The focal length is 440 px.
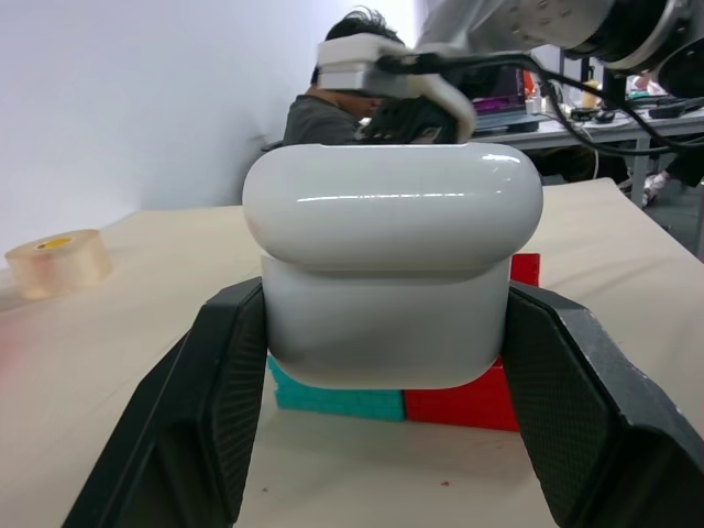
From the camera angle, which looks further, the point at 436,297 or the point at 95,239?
the point at 95,239

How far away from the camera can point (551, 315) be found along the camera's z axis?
0.074 metres

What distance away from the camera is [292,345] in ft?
0.288

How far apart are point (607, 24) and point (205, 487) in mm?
333

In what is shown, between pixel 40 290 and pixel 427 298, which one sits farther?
pixel 40 290

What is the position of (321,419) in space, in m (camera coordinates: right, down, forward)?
(-0.015, 0.087, 0.243)

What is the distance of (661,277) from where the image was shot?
34.0cm

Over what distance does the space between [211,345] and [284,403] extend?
0.198 metres

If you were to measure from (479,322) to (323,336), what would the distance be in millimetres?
30

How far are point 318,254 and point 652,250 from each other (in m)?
0.422

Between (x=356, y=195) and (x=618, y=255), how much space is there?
39.8 centimetres

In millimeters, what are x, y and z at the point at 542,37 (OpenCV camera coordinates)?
(126, -147, 278)

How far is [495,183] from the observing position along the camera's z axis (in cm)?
7.4

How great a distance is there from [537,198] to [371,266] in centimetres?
3.2

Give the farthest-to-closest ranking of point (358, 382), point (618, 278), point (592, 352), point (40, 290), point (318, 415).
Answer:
point (40, 290) → point (618, 278) → point (318, 415) → point (358, 382) → point (592, 352)

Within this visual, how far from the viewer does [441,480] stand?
191mm

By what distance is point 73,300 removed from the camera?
0.494 meters

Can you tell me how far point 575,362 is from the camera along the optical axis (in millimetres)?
64

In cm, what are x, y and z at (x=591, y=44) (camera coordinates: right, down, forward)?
(15.9, -14.5, 28.2)

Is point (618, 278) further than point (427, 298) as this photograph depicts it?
Yes

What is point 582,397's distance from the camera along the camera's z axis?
0.062 m

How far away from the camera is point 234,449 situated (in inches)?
2.72

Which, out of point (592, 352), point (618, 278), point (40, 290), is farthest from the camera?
point (40, 290)
